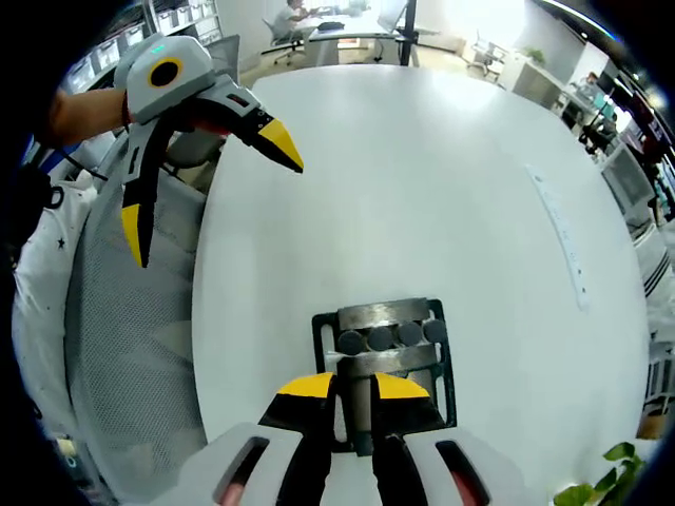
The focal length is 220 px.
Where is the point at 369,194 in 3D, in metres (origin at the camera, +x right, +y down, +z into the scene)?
(0.027, -0.095, 0.277)

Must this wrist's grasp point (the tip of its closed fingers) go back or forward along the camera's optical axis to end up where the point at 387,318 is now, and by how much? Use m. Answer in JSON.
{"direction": "forward", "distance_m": 0.057}

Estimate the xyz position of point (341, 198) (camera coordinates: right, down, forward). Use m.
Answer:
(-0.009, -0.088, 0.275)

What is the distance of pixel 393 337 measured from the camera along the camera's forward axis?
0.162m

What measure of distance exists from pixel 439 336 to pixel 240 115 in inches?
9.15

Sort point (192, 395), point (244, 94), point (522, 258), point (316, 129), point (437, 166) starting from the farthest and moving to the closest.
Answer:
point (316, 129) → point (437, 166) → point (522, 258) → point (192, 395) → point (244, 94)

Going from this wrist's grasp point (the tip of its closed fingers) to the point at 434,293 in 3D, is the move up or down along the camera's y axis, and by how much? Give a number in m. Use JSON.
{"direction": "up", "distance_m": 0.034}

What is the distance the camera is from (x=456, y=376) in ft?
0.666

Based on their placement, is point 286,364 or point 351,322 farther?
point 286,364

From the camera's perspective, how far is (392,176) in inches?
11.33

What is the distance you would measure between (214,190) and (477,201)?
1.295 feet

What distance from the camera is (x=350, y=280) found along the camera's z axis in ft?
0.787

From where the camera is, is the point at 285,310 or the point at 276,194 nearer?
the point at 285,310

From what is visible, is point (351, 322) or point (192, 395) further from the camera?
point (192, 395)

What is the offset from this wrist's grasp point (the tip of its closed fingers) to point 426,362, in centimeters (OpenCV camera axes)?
(6.2, 1.7, 4.4)

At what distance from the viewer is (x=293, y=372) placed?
20.8cm

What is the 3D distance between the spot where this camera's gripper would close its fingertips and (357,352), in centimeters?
4.0

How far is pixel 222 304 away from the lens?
0.231 metres

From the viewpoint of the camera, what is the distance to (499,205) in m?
0.276

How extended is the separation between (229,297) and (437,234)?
260mm

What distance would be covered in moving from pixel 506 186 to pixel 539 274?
0.516 feet

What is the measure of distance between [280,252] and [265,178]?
125 mm

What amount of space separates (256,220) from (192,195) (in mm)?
129

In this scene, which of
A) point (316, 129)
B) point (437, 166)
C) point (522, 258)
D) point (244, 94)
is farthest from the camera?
point (316, 129)

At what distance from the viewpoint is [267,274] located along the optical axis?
24.3cm

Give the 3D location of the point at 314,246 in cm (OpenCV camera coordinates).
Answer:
(-3.8, -2.5, 25.4)

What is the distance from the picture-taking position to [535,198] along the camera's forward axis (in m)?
0.285
